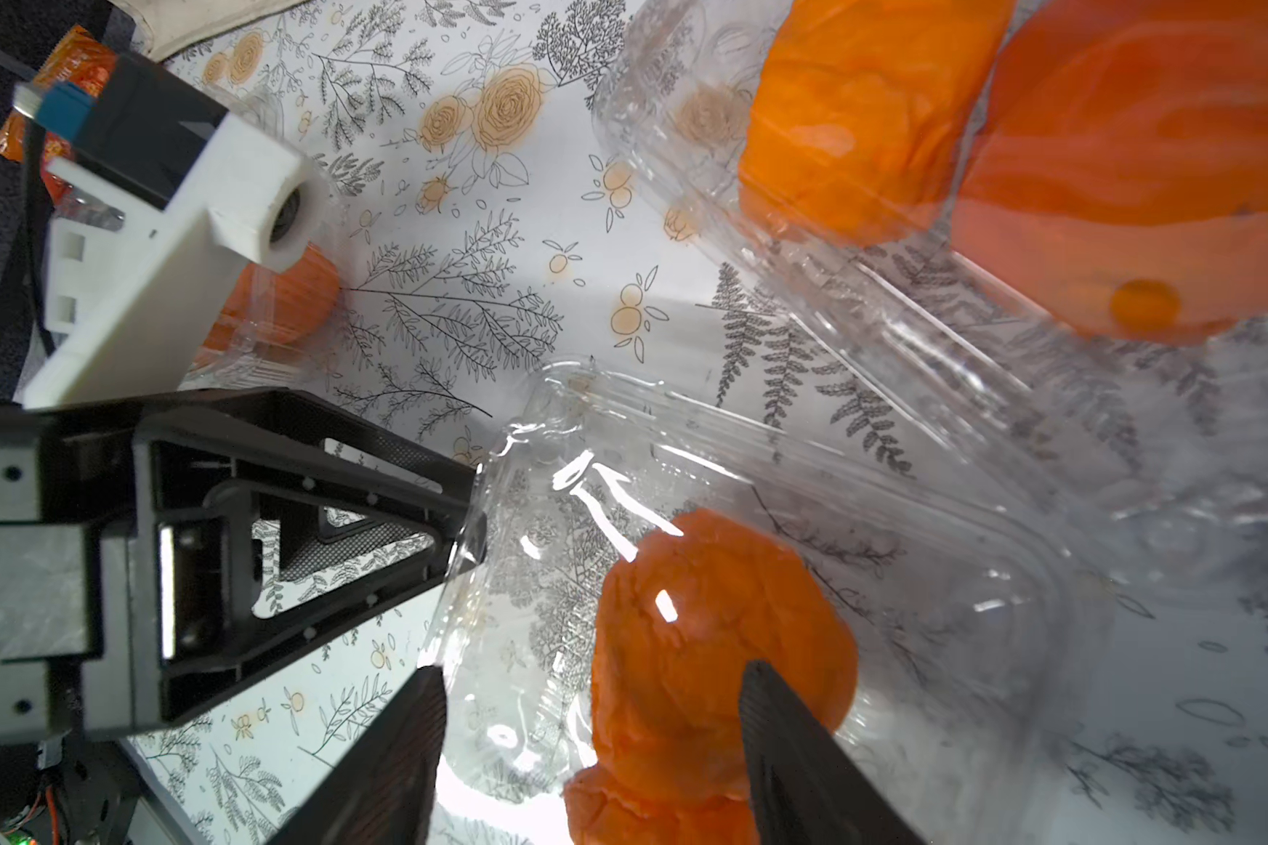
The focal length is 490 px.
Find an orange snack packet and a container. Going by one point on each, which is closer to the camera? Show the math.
Orange snack packet: pixel (882, 53), depth ≈ 11.7 cm
Container: pixel (965, 613), depth ≈ 13.9 cm
Compare the depths: 11.7 < 13.9
Answer: orange snack packet
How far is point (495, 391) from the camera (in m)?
0.218
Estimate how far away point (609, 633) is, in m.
0.127
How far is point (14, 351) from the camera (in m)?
0.461
